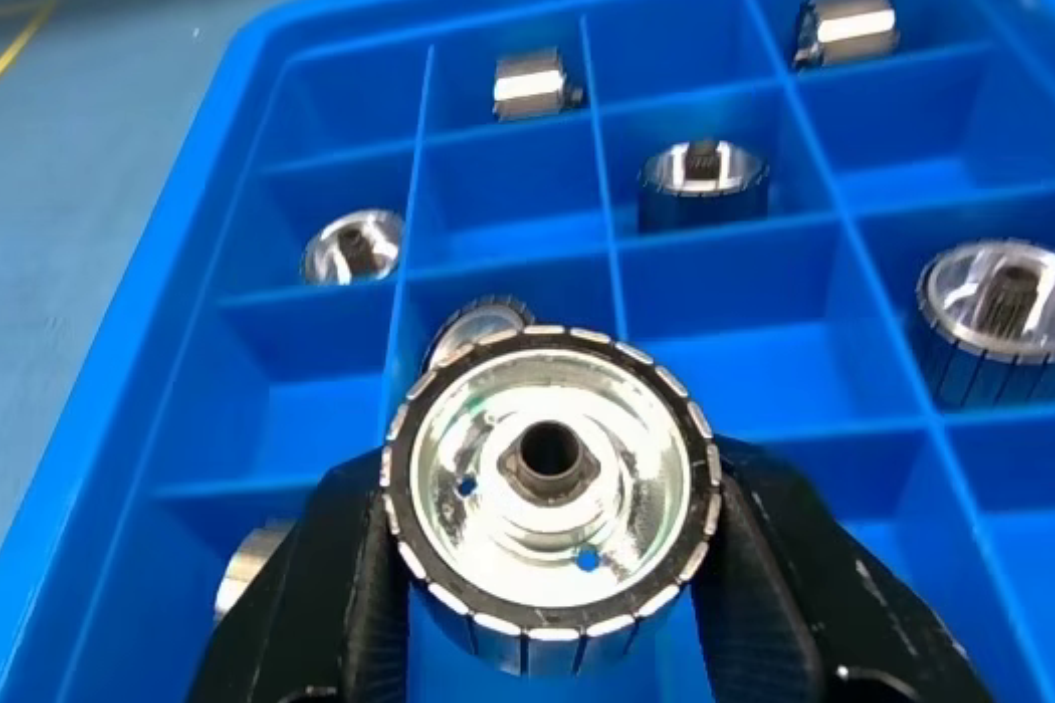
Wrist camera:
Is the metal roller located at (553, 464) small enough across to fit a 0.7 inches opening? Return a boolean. False
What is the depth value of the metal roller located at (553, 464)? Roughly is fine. 4 inches.
